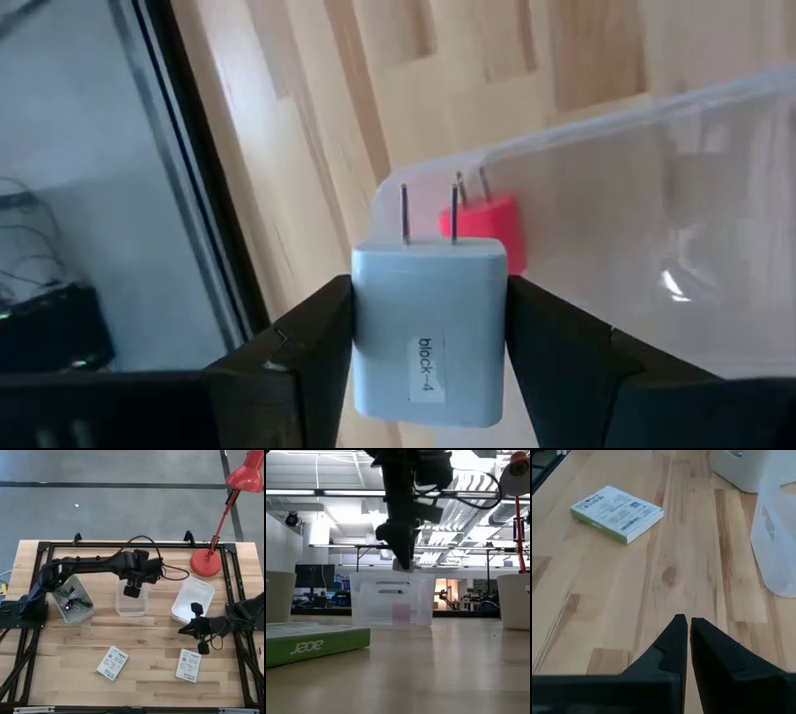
the white cube @ 431,326 distance to camera (mm): 95
distance camera to pixel 318,171 (mm): 262
est. distance pixel 240,221 to the white cube @ 431,326 (mm): 251
closer to camera (pixel 391,376 vs pixel 240,221): pixel 391,376
farther item, pixel 228,231 vs pixel 606,333: pixel 228,231
distance camera to pixel 774,192 (mm): 161
lens-to-pixel 636,201 distance (mm): 184
pixel 606,333 to pixel 391,376 straight line (mm): 50
